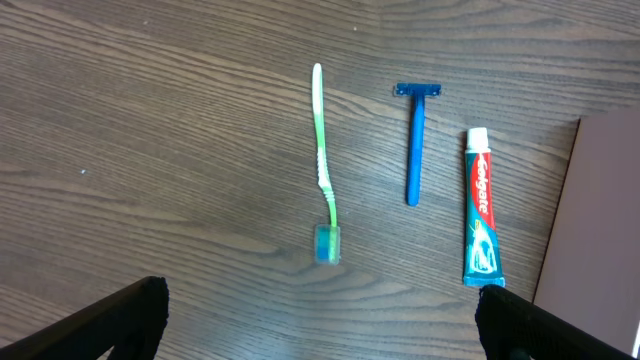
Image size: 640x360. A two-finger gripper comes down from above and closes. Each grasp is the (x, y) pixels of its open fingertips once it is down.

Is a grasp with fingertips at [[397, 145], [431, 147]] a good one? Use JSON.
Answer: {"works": true}

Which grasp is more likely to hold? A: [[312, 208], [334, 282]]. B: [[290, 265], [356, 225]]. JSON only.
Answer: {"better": "A", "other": "off_balance"}

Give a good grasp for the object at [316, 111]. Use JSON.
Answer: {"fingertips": [[306, 164], [339, 164]]}

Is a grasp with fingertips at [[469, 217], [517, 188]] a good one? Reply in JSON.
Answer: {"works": false, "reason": "finger_hits_object"}

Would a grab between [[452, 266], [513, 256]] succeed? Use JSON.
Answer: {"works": false, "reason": "off_balance"}

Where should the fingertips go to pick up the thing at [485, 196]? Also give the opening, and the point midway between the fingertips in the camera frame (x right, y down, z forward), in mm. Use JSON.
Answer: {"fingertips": [[452, 210], [498, 204]], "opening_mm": 42, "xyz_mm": [144, 25, 302]}

